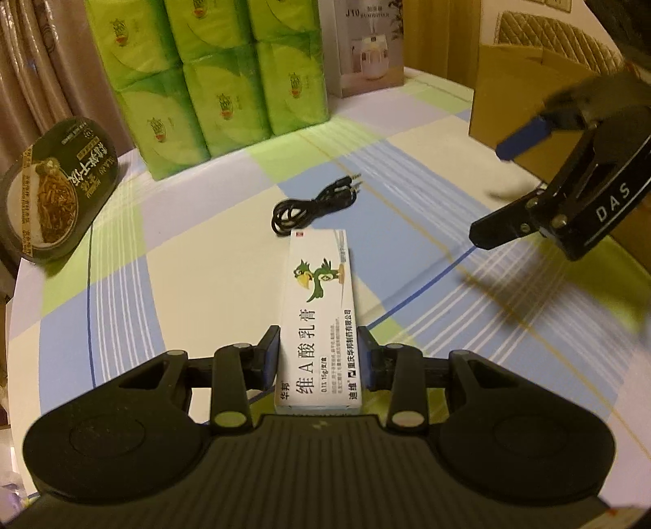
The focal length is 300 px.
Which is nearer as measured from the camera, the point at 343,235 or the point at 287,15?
the point at 343,235

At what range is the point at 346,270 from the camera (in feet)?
0.583

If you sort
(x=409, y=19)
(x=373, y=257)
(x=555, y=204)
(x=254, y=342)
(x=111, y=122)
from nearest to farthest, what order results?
(x=555, y=204), (x=254, y=342), (x=373, y=257), (x=409, y=19), (x=111, y=122)

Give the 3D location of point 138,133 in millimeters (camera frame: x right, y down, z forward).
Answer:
(-206, -142, 278)

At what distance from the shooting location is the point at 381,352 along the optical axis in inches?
4.13

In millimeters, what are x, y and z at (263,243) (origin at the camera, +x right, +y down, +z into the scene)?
(-46, -12, 243)

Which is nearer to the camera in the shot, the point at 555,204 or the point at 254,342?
the point at 555,204

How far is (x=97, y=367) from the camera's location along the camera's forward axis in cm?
17.6

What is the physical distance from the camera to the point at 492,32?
642 mm

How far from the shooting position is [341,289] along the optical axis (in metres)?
0.168

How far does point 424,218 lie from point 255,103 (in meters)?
0.235

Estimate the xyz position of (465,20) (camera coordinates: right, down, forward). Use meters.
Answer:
(0.439, -0.718, 0.618)

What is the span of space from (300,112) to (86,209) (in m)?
0.295

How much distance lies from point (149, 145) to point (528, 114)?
0.424 metres

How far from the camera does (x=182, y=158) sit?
32.5 centimetres

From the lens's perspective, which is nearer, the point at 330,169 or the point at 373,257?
the point at 373,257

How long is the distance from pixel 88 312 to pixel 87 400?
0.216 metres

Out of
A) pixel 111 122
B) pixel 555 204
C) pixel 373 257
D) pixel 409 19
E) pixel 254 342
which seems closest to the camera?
pixel 555 204

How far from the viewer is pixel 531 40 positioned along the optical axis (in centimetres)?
52.0

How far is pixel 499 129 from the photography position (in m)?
0.287

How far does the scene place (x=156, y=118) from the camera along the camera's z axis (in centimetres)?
27.7

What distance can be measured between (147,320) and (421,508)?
22.4 centimetres

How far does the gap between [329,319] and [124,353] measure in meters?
0.159
